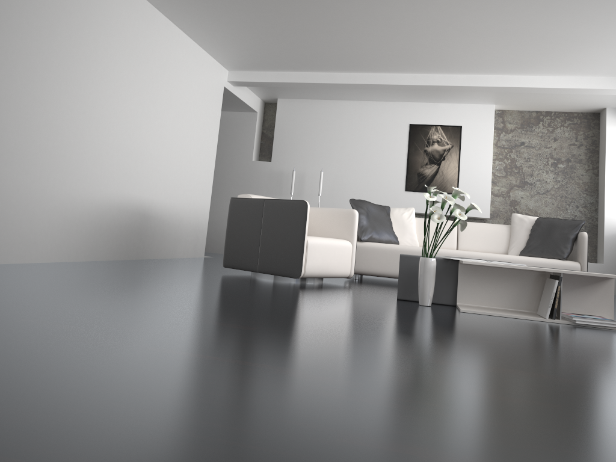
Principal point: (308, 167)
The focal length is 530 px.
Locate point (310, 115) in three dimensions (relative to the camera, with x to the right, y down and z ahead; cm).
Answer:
(4, -80, 820)

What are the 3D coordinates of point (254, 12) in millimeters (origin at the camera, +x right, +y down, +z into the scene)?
(-527, -1519, 5187)

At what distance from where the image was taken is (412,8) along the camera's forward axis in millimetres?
4775

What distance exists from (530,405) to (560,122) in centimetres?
709

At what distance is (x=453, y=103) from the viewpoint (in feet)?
25.4

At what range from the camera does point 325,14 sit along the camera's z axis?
5.09 m

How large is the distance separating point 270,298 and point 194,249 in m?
3.59

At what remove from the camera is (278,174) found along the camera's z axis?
818 cm

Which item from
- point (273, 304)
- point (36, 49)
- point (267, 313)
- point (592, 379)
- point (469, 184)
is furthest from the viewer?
point (469, 184)

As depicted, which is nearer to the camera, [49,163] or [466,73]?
[49,163]

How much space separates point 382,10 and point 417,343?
3535 mm

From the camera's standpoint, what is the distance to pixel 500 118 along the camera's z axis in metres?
7.81

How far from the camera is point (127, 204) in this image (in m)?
5.02

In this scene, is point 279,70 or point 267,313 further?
point 279,70

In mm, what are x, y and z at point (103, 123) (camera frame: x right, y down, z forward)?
(-1776, -380, 4592)

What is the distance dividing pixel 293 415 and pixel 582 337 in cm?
213

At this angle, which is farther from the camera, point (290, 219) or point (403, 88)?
point (403, 88)

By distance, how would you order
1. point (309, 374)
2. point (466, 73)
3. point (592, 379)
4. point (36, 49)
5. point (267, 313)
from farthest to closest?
1. point (466, 73)
2. point (36, 49)
3. point (267, 313)
4. point (592, 379)
5. point (309, 374)

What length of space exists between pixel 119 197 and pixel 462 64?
399cm

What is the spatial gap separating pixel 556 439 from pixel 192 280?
2917mm

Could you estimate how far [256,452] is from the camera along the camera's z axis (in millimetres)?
901

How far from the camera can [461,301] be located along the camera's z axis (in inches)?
140

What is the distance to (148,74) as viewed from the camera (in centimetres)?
525
